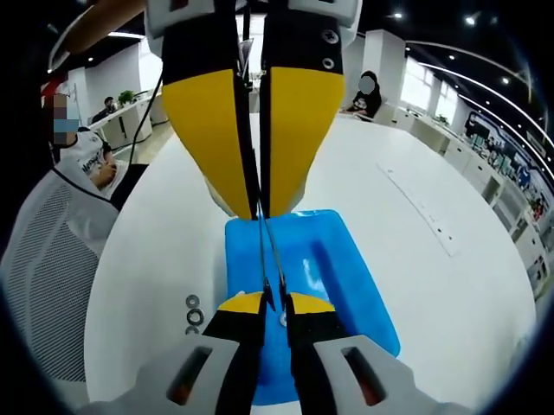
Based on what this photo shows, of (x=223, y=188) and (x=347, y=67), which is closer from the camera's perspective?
(x=223, y=188)

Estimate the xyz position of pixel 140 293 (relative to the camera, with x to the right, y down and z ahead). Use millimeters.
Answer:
(-164, 98, 155)

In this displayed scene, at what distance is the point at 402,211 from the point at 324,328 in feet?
1.029

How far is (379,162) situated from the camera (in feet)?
1.407

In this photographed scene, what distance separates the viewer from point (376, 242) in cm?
23.6

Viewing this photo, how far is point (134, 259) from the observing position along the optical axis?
185 millimetres

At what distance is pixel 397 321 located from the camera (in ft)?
0.491

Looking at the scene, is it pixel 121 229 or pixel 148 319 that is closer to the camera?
pixel 148 319

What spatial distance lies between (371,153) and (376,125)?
461 mm

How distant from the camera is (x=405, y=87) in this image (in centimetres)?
286.0

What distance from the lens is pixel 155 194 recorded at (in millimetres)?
285

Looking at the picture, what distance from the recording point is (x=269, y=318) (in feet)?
0.515

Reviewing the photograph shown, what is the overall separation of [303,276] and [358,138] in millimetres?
542

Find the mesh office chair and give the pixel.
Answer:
(52,285)

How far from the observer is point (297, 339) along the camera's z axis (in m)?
0.061

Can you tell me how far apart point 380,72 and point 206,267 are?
4563mm

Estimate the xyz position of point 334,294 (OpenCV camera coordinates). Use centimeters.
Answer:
(6.0, 9.0, 17.7)

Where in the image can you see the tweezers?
(262, 252)

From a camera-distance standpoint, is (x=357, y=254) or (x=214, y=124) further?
(x=357, y=254)
